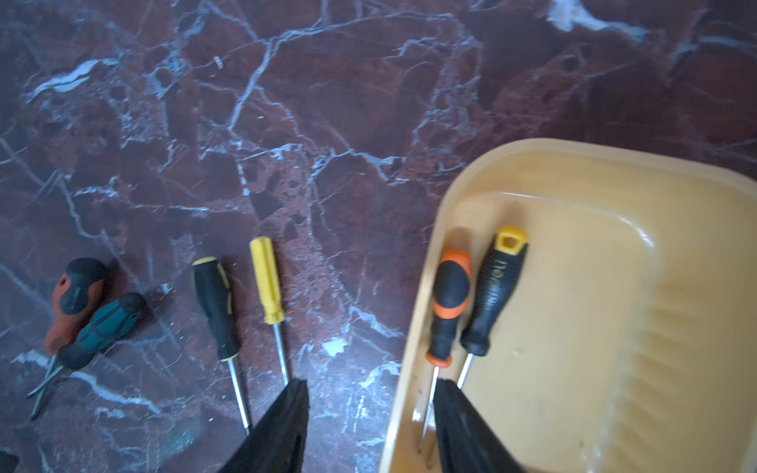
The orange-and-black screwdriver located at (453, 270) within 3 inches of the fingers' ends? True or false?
false
